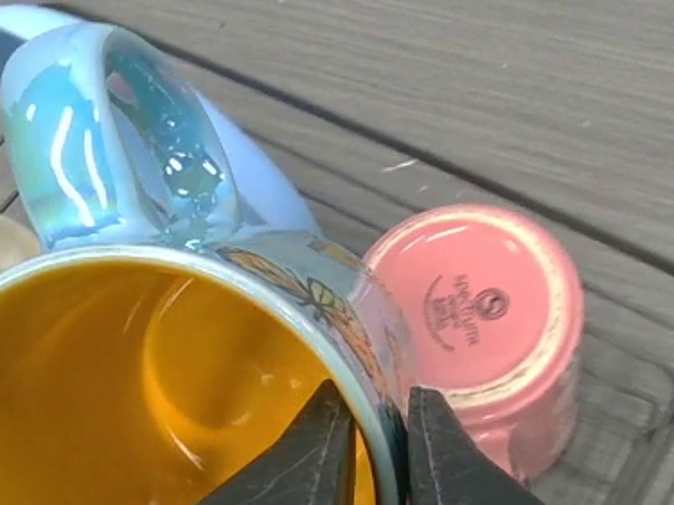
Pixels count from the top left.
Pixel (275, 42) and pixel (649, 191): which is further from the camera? Pixel (275, 42)
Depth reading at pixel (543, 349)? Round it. 26 cm
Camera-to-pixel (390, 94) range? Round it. 51 cm
